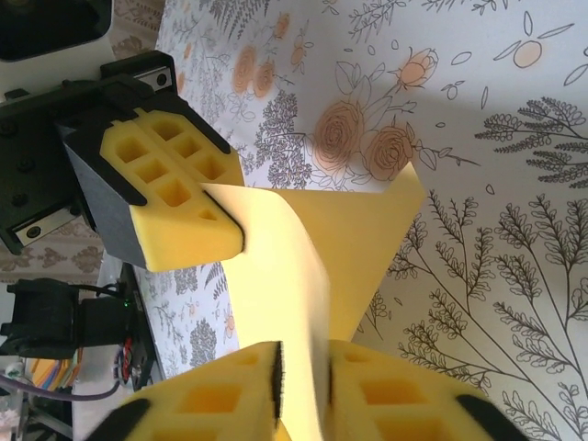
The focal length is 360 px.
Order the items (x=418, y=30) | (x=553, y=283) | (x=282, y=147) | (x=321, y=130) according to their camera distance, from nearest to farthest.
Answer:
(x=553, y=283)
(x=418, y=30)
(x=321, y=130)
(x=282, y=147)

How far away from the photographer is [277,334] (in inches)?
5.51

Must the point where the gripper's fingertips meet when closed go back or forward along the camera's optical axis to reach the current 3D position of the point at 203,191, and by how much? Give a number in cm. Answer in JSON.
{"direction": "forward", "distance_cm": 4.2}

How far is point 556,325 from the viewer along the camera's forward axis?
111mm

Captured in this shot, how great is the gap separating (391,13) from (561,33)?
0.275 feet

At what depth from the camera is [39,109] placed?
0.421 ft

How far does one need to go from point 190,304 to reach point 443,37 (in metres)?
0.30

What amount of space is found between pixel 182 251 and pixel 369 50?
14.1 cm

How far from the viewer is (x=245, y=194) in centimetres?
12.3

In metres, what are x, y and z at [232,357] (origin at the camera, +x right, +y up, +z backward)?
(-0.014, -0.031, -0.080)

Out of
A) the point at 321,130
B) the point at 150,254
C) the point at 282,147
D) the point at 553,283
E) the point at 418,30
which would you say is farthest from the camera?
the point at 282,147

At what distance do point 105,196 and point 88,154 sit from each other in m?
0.01

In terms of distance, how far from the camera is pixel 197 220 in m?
0.13

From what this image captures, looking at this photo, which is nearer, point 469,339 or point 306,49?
point 469,339

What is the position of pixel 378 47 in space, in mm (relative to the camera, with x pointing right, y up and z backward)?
(42, 89, -183)

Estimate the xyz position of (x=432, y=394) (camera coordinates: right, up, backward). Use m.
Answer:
(0.024, -0.031, -0.063)

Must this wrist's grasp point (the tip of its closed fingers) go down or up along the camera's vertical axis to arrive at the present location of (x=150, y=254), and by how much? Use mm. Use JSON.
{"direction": "up", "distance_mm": 23}

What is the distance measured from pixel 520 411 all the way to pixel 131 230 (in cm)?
14.6

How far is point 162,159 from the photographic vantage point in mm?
135

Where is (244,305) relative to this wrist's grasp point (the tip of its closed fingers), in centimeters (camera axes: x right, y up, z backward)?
(-2.3, -0.1, -6.0)

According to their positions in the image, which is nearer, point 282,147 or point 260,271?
point 260,271

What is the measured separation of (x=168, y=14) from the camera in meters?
0.52

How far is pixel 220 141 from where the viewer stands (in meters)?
0.15

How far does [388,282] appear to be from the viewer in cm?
16.4

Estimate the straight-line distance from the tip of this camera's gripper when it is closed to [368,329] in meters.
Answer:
0.09

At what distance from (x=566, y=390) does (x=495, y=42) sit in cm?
12.3

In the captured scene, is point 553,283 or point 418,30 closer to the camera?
point 553,283
